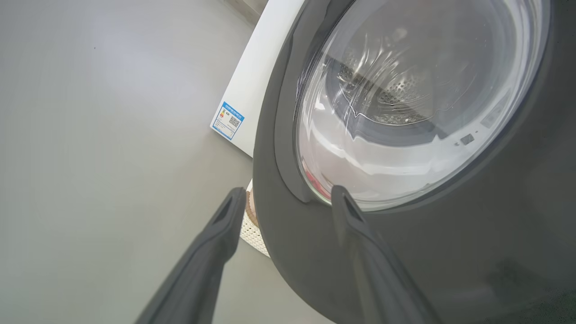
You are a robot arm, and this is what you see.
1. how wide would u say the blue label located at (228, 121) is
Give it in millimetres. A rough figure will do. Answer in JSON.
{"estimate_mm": 74}
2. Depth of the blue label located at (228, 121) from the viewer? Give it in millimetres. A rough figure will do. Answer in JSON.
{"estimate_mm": 658}
